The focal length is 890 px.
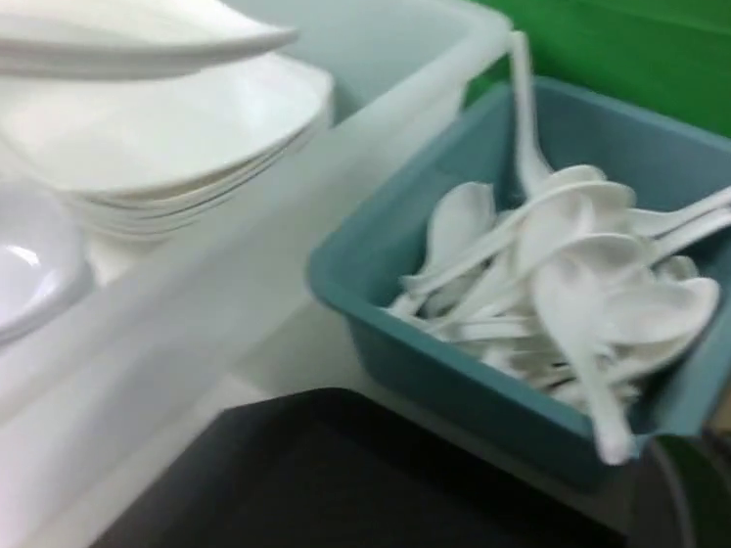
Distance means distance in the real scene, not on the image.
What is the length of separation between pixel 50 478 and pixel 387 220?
0.807ft

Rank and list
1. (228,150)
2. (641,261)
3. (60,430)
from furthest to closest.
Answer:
(228,150) > (641,261) > (60,430)

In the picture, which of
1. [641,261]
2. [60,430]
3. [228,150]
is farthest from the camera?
[228,150]

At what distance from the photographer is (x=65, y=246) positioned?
510 millimetres

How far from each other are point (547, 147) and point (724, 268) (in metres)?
0.17

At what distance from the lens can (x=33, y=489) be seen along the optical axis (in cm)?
45.4

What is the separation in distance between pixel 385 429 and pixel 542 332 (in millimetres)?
110

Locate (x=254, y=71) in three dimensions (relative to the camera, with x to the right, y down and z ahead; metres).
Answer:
(-0.091, -0.167, 0.734)

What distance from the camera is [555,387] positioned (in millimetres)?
532

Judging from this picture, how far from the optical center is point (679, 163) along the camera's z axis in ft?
2.11

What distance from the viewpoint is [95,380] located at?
447mm

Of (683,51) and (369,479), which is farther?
(683,51)

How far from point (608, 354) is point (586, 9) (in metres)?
0.27

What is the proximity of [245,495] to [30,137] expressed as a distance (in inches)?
13.28

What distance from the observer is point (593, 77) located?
669 mm

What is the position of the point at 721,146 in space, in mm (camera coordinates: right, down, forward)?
(250, -90, 623)

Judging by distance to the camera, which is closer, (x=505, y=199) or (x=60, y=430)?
(x=60, y=430)

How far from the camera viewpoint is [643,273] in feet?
1.80

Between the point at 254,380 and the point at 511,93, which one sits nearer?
the point at 254,380

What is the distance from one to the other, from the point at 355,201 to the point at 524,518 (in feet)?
0.75

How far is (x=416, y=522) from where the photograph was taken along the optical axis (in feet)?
1.62

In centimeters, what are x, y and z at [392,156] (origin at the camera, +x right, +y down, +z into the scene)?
(1.8, -7.9, 59.3)

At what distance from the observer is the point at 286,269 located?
0.56m
